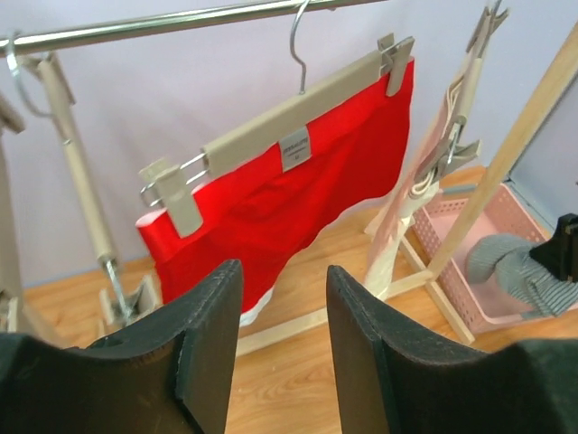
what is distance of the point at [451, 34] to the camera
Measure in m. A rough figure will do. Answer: 0.65 metres.
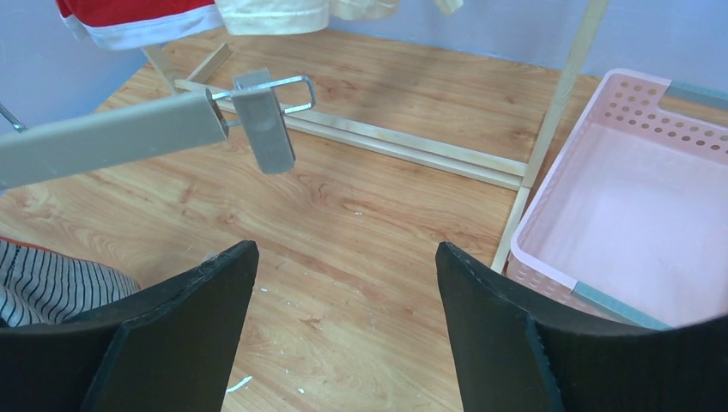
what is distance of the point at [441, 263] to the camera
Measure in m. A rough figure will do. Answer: 0.14 metres.
